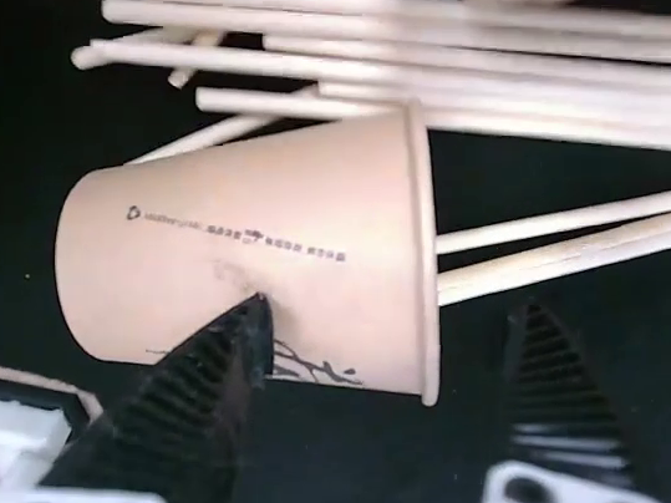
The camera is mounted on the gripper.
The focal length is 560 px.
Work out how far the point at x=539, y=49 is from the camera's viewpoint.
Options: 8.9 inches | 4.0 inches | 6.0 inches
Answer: 6.0 inches
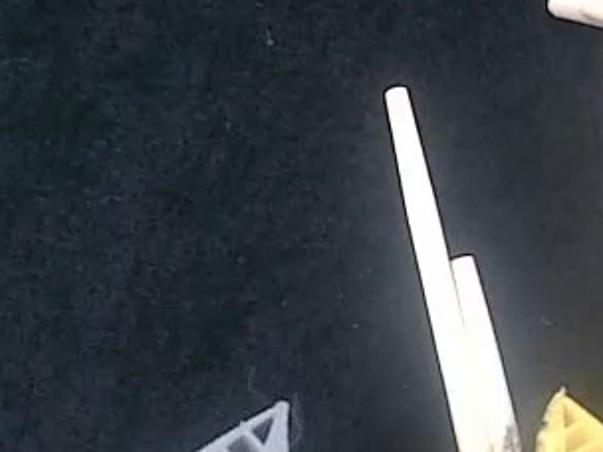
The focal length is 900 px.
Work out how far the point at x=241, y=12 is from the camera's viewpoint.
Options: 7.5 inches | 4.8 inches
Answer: 7.5 inches
